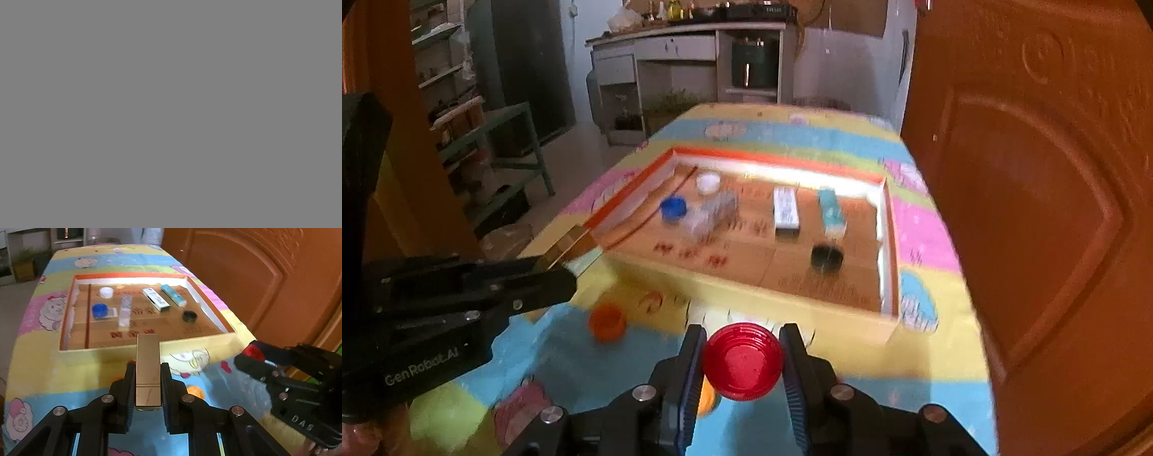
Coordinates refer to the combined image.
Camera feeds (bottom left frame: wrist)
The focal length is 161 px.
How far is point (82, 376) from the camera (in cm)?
20.3
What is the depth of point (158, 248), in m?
0.707
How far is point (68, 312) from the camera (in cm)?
26.8
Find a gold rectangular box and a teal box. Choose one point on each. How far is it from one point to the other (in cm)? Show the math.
Gold rectangular box: at (148, 364), depth ≈ 11.6 cm
Teal box: at (174, 295), depth ≈ 37.0 cm
Gap in the image plane ≈ 11.5 cm
Depth gap = 37.0 - 11.6 = 25.4 cm
Total distance = sqrt(gap in the image plane^2 + depth gap^2) = sqrt(11.5^2 + 25.4^2) = 27.9 cm
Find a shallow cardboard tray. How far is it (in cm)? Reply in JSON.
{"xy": [109, 355], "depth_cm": 21.6}
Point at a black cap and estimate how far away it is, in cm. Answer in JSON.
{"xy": [190, 316], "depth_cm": 31.6}
